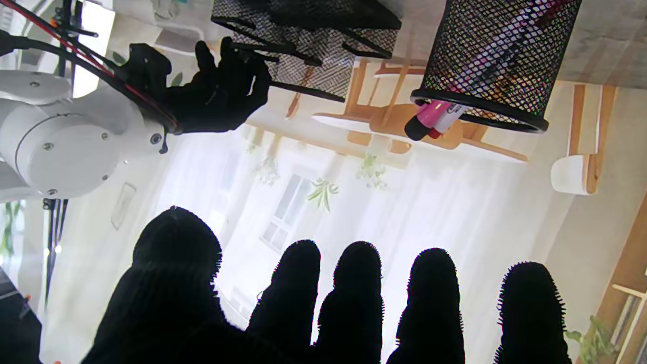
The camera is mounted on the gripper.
Need depth of the point at [144, 209] from the camera. Measure in cm. Return JSON.
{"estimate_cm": 106.3}
farther from camera: the point at [455, 147] than the pink marker at pixel [441, 114]? Return JSON.
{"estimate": true}
Distance from camera: which is greater, the point at [69, 144] or the point at [497, 216]? Return JSON.
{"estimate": "point at [497, 216]"}
